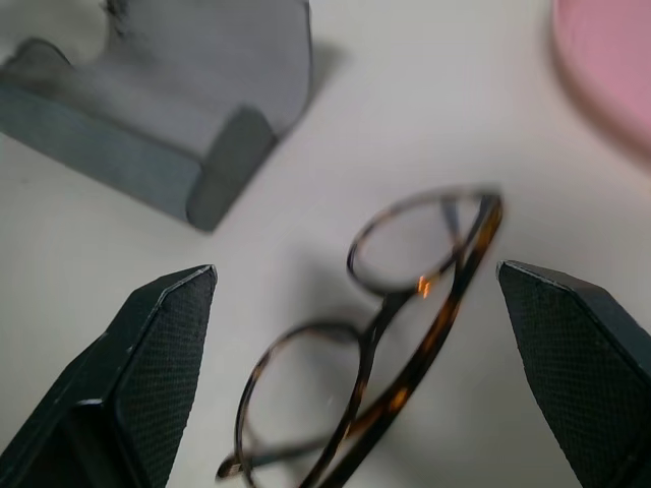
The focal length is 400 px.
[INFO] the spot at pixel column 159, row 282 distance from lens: 80 millimeters
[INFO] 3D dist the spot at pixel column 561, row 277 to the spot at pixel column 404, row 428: 71 millimeters
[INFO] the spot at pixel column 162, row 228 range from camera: 176 millimeters
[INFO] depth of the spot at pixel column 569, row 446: 72 millimeters
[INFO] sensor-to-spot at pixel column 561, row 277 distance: 81 millimeters
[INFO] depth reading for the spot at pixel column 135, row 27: 246 millimeters
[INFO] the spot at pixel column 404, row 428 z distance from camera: 125 millimeters
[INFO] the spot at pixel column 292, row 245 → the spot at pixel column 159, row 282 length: 85 millimeters
